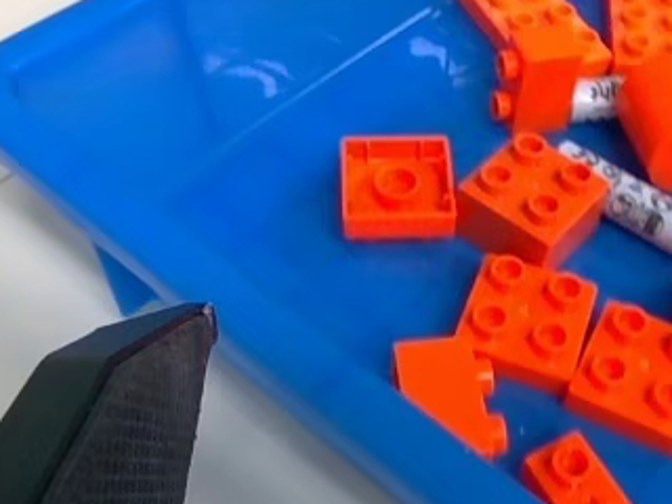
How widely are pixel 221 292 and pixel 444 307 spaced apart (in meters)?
0.08

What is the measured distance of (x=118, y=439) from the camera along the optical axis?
75 mm

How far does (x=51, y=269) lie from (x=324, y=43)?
4.26 inches

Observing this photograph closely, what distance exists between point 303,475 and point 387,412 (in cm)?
6.7

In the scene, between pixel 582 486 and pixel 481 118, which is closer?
pixel 582 486

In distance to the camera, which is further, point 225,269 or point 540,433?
point 540,433

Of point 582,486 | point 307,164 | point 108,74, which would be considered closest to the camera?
point 582,486

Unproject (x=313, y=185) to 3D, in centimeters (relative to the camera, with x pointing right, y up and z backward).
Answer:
(-0.6, 2.0, -24.9)

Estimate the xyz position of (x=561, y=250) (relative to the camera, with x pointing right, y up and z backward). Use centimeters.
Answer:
(6.1, 0.0, -22.1)

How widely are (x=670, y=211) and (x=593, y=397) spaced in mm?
66

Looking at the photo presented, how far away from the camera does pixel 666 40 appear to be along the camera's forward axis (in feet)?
0.90

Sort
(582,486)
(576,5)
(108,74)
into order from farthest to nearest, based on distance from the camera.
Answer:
(576,5) → (108,74) → (582,486)

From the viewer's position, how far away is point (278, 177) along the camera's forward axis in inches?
9.88

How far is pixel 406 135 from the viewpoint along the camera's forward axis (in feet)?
0.86

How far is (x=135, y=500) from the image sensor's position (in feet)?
0.26

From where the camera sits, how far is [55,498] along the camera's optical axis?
2.53 inches

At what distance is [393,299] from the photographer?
0.737 feet

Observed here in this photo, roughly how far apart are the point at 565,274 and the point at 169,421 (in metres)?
0.14

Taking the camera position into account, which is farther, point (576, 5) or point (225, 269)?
point (576, 5)

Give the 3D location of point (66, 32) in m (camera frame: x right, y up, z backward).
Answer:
(-0.064, 0.052, -0.205)

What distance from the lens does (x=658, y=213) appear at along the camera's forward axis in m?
0.23

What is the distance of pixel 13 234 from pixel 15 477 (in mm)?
200

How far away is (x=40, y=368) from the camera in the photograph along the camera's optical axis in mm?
80
